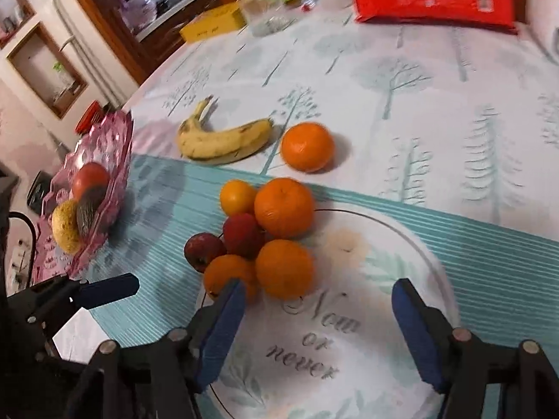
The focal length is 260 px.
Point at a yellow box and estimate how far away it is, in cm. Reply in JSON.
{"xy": [224, 19], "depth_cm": 42.8}
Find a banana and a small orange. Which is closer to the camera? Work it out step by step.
Banana: at (229, 146), depth ≈ 23.6 cm
Small orange: at (307, 146), depth ≈ 20.3 cm
Comparison: 20.3 < 23.6
Closer: small orange
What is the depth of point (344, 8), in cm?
40.2
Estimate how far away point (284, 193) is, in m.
0.182
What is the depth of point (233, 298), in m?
0.104
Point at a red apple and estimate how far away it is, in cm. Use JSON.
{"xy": [203, 247], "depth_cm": 18.5}
